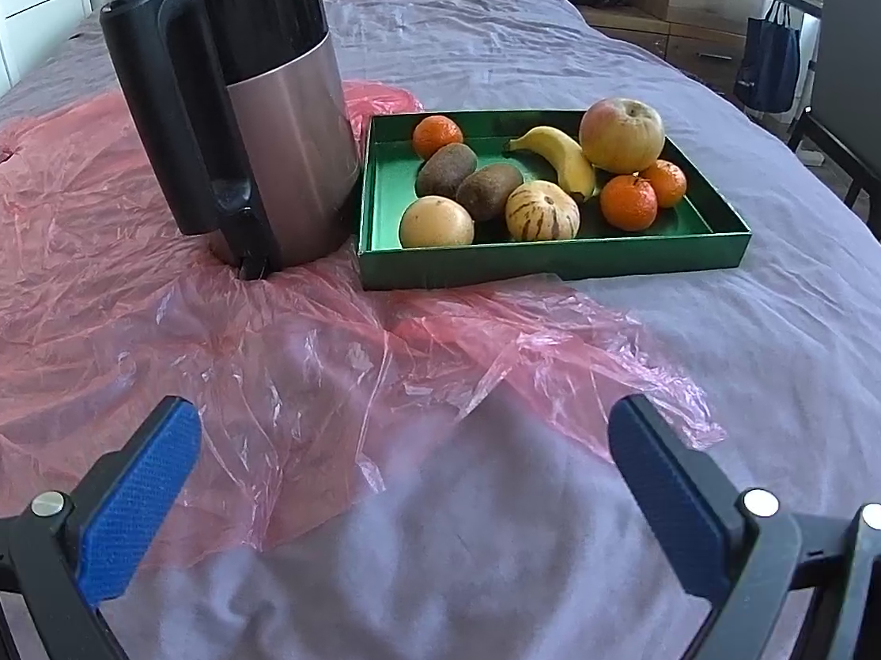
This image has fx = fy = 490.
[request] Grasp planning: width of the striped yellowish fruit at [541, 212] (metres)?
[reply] 0.053 m
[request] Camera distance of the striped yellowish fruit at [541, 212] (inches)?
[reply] 12.7 in
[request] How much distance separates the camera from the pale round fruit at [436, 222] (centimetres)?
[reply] 32.4 cm
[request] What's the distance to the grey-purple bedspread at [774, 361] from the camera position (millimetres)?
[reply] 234 mm
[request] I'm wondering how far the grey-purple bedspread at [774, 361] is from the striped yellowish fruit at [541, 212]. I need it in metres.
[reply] 0.189 m
